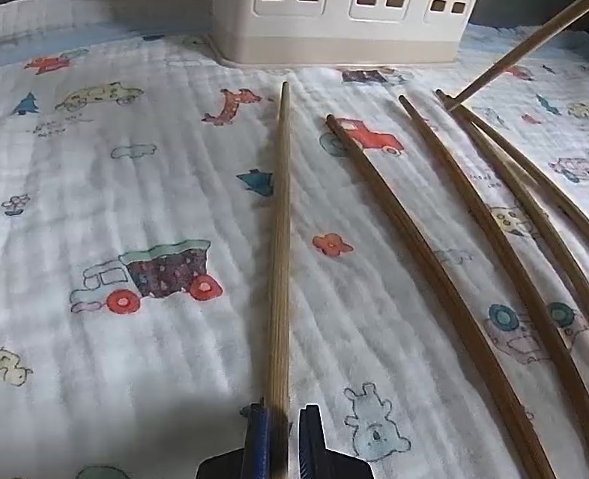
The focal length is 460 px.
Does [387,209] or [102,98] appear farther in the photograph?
[102,98]

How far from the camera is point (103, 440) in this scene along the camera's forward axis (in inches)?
4.58

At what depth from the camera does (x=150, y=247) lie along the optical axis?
0.553 ft

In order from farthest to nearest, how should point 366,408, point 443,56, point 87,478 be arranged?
1. point 443,56
2. point 366,408
3. point 87,478

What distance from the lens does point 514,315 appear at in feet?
0.56

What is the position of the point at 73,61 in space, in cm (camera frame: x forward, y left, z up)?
(27.0, 14.5, 12.4)

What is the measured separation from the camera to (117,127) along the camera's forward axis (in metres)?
0.22

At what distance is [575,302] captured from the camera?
0.596ft

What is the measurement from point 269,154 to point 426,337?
113 millimetres

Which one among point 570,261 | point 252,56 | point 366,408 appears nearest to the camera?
point 366,408

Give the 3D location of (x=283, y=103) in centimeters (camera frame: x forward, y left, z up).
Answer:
(24.8, 0.6, 7.6)

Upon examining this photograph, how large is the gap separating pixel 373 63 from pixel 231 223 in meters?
0.19

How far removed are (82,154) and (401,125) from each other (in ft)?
0.56

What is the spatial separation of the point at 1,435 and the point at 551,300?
0.22 m

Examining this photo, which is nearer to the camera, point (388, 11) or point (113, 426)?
point (113, 426)

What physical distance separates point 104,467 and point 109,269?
73 millimetres

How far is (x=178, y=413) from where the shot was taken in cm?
12.7

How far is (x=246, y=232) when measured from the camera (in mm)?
181

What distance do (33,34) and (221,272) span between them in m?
0.27

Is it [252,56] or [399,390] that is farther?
[252,56]

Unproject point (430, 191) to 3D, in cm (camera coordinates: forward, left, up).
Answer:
(21.7, -6.6, 2.4)

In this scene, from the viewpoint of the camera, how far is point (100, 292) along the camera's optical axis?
0.498 ft

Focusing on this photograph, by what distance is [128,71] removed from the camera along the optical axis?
262mm
